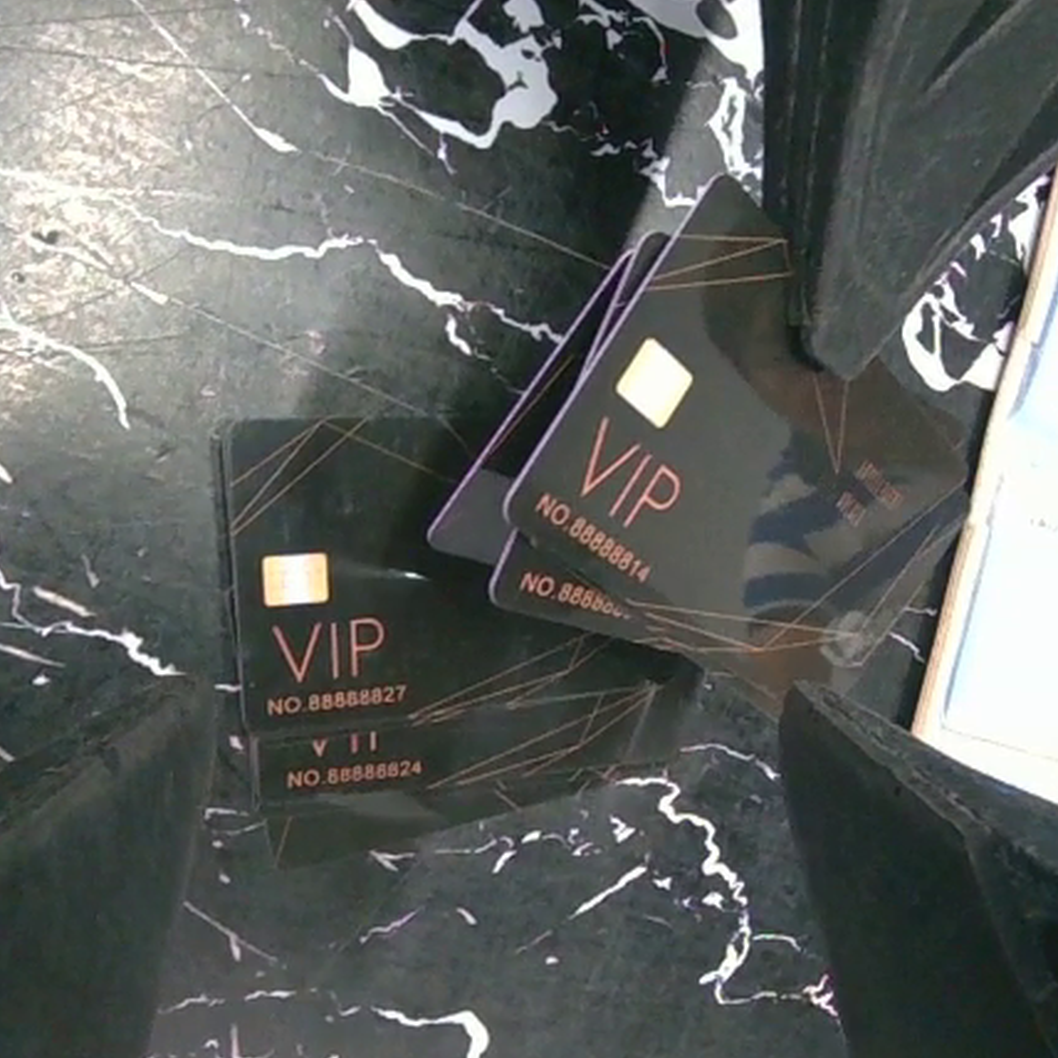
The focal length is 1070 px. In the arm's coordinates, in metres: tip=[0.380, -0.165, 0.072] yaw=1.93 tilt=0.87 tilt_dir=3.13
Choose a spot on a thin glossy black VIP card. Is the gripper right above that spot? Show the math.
Thin glossy black VIP card: pixel (725, 480)
Spot straight below the gripper: (392, 656)
Offset right in the picture ~ 0.035 m
Offset up in the picture ~ 0.032 m
Picture right, in the arm's axes = (cos(yaw), sin(yaw)) = (cos(1.93), sin(1.93)) = (-0.352, 0.936)
Picture up, in the arm's axes = (-sin(yaw), cos(yaw)) = (-0.936, -0.352)
Move = offset right * picture right + offset up * picture up = 0.035 * (-0.352, 0.936) + 0.032 * (-0.936, -0.352) = (-0.042, 0.021) m
Target = tip + move = (0.380, -0.165) + (-0.042, 0.021) = (0.338, -0.144) m
Length of the move = sqrt((-0.042)**2 + 0.021**2) = 0.047 m
Lined up (within 0.02 m)? 0.047 >= 0.02, so no
